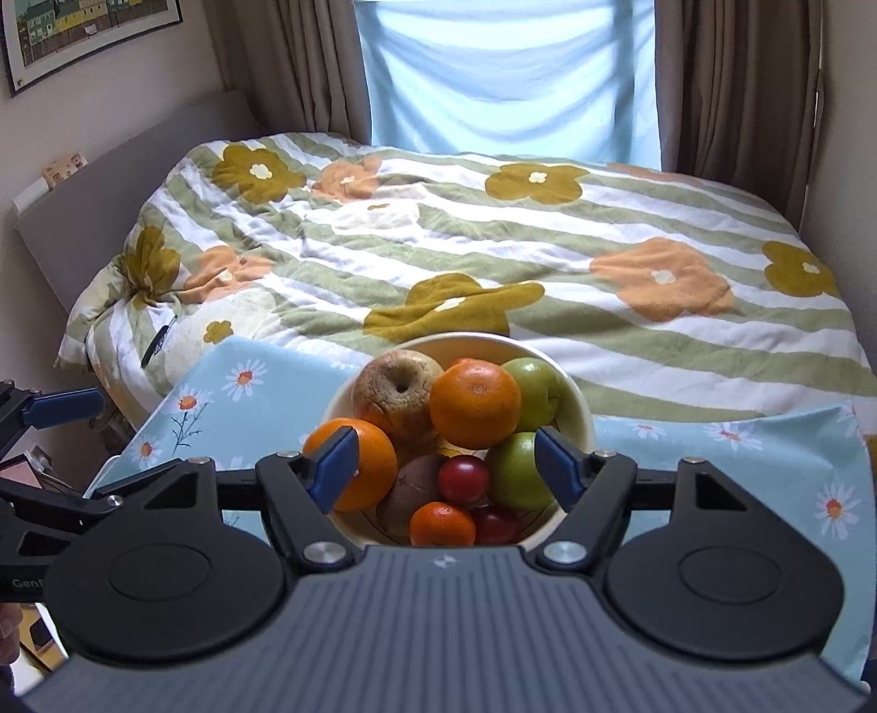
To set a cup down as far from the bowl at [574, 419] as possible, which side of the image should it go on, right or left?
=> Left.
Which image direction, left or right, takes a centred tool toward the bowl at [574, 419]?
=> Right.
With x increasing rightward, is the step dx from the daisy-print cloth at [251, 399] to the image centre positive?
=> Yes.
